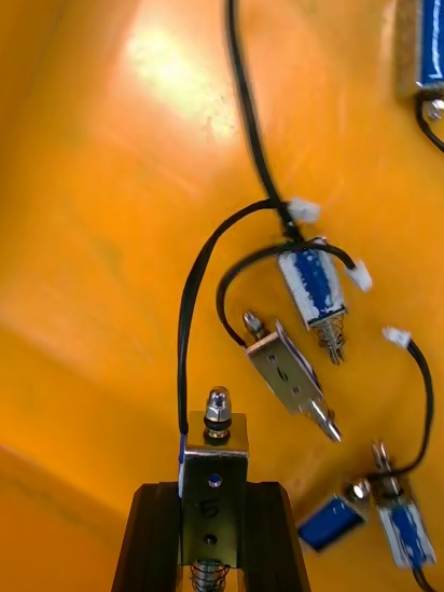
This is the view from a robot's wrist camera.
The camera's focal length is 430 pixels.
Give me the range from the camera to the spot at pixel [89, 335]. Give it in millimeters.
about 161mm
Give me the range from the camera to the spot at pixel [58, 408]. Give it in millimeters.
about 171mm
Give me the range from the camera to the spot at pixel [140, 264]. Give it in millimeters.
about 152mm
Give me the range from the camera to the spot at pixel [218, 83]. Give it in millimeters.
about 134mm
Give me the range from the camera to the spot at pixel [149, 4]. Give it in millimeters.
about 129mm
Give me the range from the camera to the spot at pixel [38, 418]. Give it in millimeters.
about 173mm
